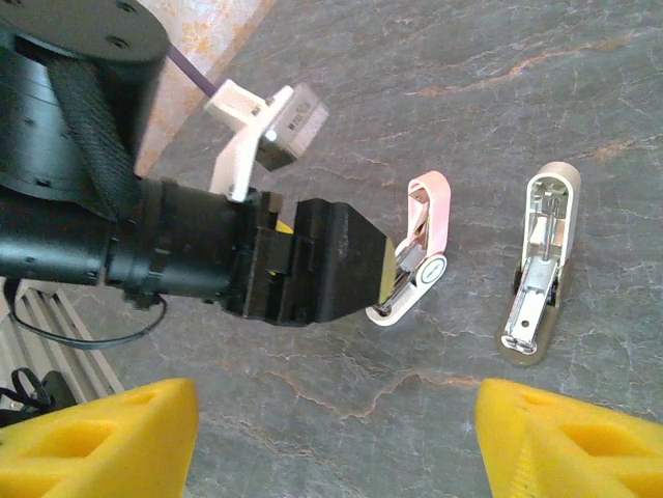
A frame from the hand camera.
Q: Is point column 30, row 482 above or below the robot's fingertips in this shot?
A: Below.
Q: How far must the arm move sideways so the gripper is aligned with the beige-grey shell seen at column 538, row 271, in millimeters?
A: Right: 115 mm.
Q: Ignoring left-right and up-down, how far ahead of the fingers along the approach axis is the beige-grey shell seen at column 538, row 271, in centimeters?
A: 13.2 cm.
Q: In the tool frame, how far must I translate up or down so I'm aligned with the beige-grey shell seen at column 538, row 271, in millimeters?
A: Down: 41 mm.
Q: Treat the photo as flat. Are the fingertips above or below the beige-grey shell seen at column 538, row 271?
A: Below.
